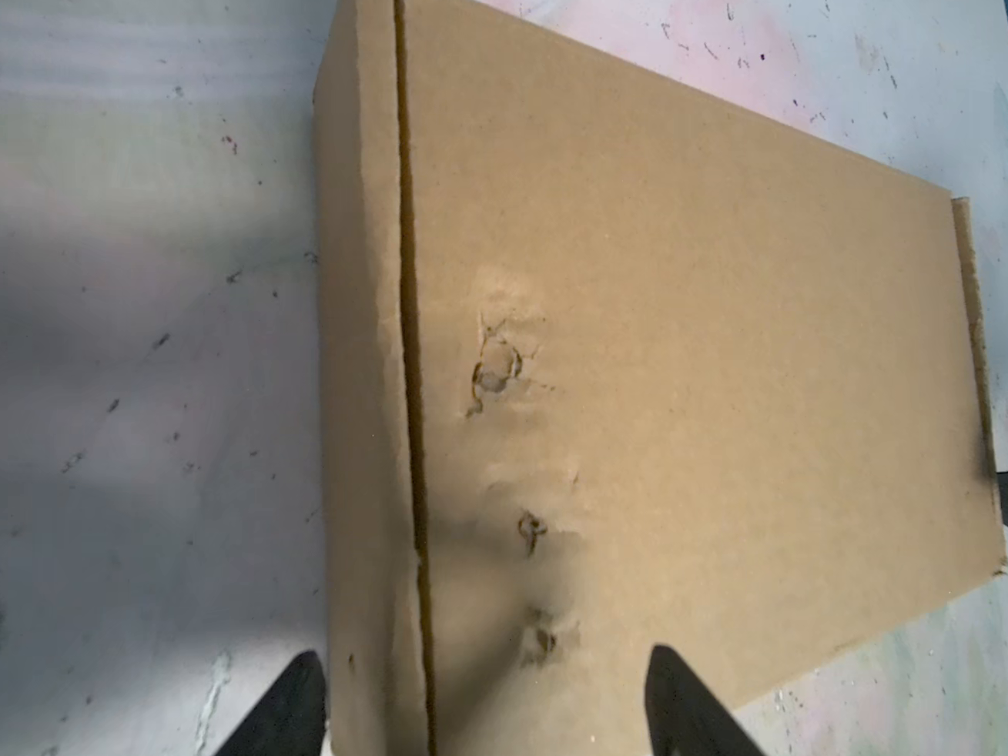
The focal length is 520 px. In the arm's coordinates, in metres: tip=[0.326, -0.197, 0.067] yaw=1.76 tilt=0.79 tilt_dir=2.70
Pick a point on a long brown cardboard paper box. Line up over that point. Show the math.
Long brown cardboard paper box: pixel (651, 420)
Where the gripper would land: (461, 663)
Gap right in the picture ~ 0.056 m
Gap up in the picture ~ 0.044 m
Picture right, in the arm's axes = (cos(yaw), sin(yaw)) = (cos(1.76), sin(1.76)) = (-0.188, 0.982)
Picture up, in the arm's axes = (-sin(yaw), cos(yaw)) = (-0.982, -0.188)
Move = gap right * picture right + gap up * picture up = 0.056 * (-0.188, 0.982) + 0.044 * (-0.982, -0.188) = (-0.054, 0.047) m
New position = tip + move = (0.326, -0.197) + (-0.054, 0.047) = (0.272, -0.150) m
Distance to move = sqrt((-0.054)**2 + 0.047**2) = 0.072 m
Lined up already (within 0.02 m)? 0.072 >= 0.02, so no
